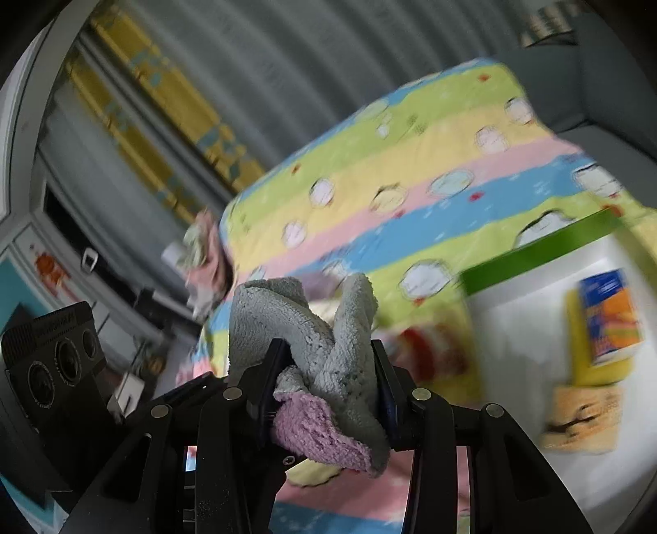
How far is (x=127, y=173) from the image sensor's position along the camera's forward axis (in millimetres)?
1018

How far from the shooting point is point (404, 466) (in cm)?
17.9

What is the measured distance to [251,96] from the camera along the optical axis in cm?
80.0

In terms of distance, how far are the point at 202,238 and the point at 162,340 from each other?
199.0 centimetres

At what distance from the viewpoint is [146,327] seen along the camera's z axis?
204.0 centimetres

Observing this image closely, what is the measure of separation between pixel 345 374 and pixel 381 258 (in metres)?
0.360

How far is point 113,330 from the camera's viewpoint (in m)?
1.726

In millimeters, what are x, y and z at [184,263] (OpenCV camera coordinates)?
(-528, -67, 834)

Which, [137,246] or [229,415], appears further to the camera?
[137,246]

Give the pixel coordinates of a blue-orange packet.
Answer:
[609, 321]

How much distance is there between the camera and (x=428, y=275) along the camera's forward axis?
0.338m

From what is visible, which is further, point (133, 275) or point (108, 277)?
point (108, 277)

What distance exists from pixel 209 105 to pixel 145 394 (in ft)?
7.348

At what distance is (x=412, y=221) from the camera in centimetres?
43.7

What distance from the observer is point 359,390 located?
8.4cm

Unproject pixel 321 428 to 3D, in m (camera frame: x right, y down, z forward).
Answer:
(-0.002, 0.047, 0.071)

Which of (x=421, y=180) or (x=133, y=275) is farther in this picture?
(x=133, y=275)

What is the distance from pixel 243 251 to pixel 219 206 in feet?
1.647
